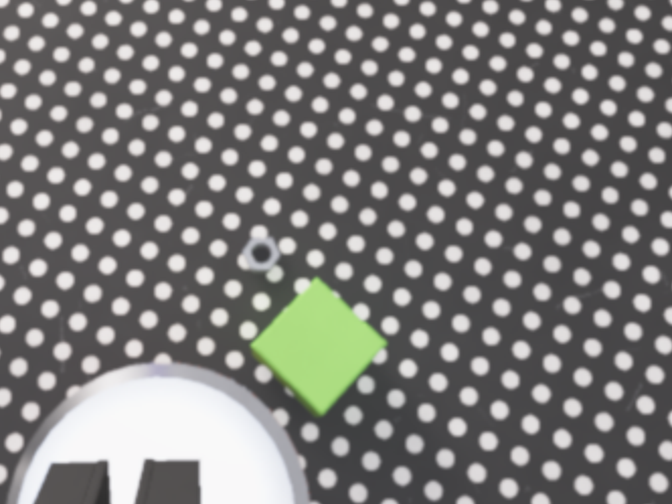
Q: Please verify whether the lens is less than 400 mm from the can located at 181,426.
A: Yes.
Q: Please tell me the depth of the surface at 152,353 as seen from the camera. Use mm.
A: Approximately 301 mm.
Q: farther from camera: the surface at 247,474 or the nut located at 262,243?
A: The nut located at 262,243.
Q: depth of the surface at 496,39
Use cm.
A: Approximately 34.5 cm.
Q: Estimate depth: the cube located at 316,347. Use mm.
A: Approximately 274 mm.
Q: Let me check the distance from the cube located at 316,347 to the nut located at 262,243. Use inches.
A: Approximately 2.2 in.
